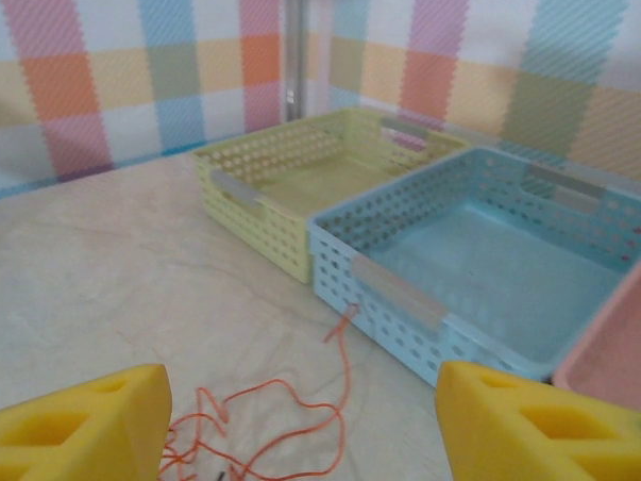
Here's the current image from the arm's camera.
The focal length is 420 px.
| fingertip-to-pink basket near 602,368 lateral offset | Right 23.9 centimeters. |
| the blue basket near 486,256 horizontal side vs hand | Right. |
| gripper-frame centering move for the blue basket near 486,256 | Right 20.3 centimeters, then down 15.5 centimeters. |
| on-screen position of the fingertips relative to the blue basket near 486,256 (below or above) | Below. |
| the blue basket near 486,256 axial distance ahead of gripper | 32.2 centimeters. |
